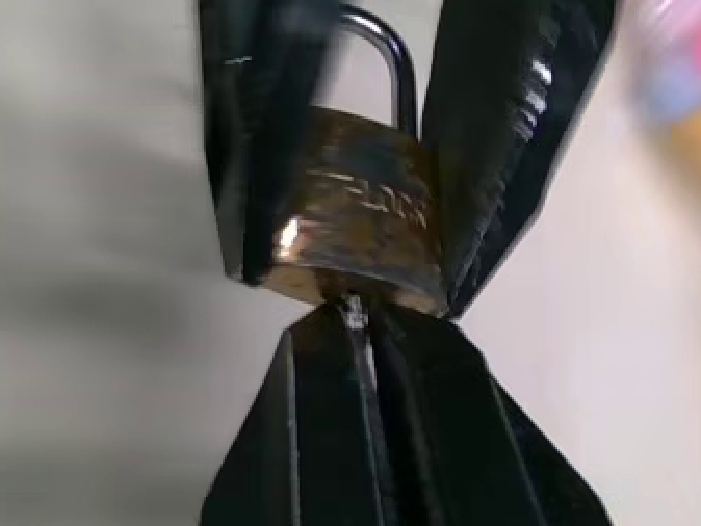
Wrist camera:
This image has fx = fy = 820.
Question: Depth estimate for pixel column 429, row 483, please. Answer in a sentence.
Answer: The camera is separated from pixel column 429, row 483 by 6.5 centimetres.

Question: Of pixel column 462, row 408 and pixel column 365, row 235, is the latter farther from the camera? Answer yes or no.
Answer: yes

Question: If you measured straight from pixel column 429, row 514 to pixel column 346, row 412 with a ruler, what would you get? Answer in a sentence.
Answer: In the real scene, pixel column 429, row 514 and pixel column 346, row 412 are separated by 1.2 centimetres, point to point.

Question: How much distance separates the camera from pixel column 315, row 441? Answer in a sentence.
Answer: The estimated depth of pixel column 315, row 441 from the camera is 6.8 centimetres.

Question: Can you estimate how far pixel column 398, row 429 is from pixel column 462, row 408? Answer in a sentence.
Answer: The actual distance between pixel column 462, row 408 and pixel column 398, row 429 is close to 0.6 centimetres.

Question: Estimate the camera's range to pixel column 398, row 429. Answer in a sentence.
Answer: Judging by eye, pixel column 398, row 429 is 7.1 centimetres from the camera.

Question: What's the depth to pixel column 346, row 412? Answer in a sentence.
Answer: Pixel column 346, row 412 sits 7.1 centimetres from the camera.

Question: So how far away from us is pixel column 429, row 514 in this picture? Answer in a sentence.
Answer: Along the camera's viewing axis, pixel column 429, row 514 is 6.4 centimetres out.

